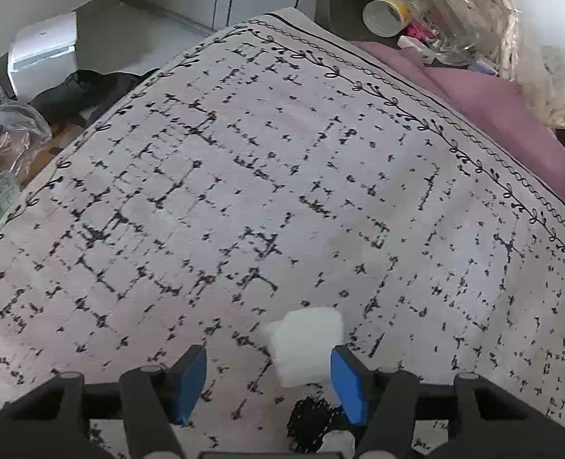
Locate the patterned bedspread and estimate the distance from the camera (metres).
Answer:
[275, 182], 0.268 metres

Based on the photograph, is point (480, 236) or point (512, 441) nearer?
point (512, 441)

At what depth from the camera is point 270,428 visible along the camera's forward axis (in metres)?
0.20

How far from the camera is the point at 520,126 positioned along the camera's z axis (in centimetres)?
38.8

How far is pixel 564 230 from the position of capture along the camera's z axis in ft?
1.05

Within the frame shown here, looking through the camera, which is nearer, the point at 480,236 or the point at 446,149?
the point at 480,236

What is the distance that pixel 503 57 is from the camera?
400 millimetres

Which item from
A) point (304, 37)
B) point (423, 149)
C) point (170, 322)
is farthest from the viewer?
point (304, 37)

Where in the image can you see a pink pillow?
(487, 103)

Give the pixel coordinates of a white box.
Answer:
[44,54]

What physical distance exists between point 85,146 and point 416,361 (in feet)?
0.95

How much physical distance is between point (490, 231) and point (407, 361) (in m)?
0.15

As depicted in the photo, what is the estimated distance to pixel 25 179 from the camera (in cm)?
68.1

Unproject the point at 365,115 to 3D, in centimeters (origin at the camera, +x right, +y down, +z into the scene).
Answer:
(7.3, -10.2, 31.1)

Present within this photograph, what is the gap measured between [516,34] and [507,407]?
509mm

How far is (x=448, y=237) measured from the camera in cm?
27.8

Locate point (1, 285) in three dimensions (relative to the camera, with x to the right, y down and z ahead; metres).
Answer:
(-0.185, 0.032, 0.189)

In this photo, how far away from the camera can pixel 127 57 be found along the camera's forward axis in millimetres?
953

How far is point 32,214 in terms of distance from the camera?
216mm

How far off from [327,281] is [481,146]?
22.8cm
